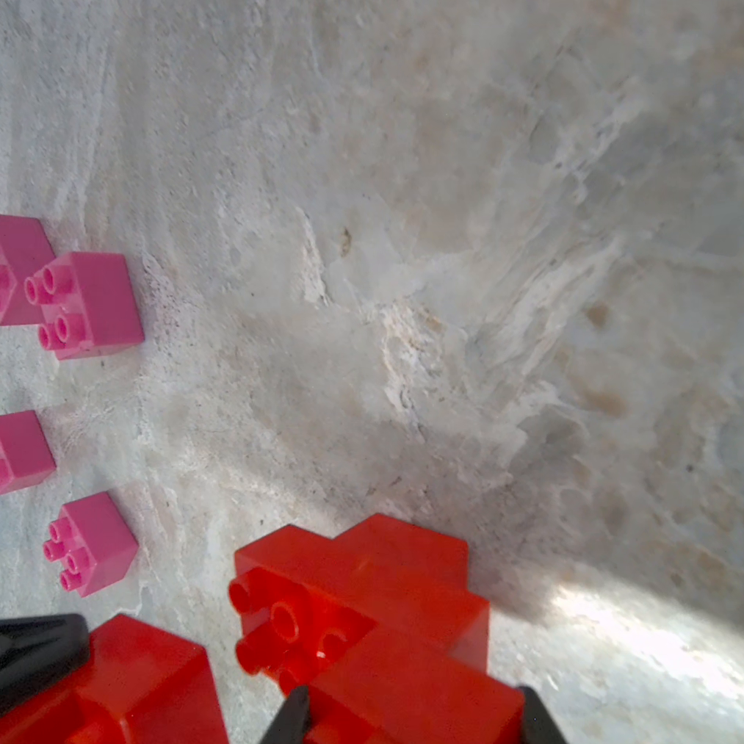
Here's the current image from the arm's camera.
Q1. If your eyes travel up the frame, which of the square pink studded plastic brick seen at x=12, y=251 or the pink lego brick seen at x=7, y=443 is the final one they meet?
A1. The square pink studded plastic brick

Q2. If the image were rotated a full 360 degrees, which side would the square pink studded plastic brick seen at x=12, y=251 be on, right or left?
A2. Left

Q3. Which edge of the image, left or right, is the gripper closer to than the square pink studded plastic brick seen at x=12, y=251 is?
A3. Right

